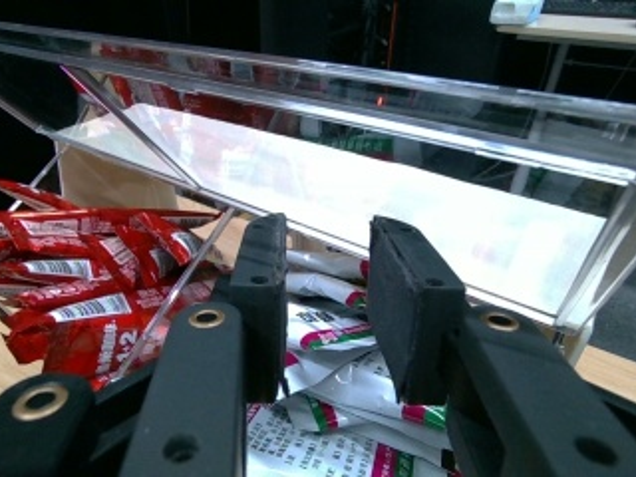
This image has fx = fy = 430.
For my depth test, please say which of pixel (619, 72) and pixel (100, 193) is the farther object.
pixel (619, 72)

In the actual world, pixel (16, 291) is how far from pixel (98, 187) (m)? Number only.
0.092

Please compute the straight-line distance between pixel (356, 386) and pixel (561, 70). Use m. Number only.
1.681

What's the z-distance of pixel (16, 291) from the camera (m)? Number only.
0.178

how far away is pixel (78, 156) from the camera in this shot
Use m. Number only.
0.243

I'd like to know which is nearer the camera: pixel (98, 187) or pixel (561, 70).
pixel (98, 187)

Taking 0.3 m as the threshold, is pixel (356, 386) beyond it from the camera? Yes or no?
no

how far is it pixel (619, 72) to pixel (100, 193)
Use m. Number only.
1.852

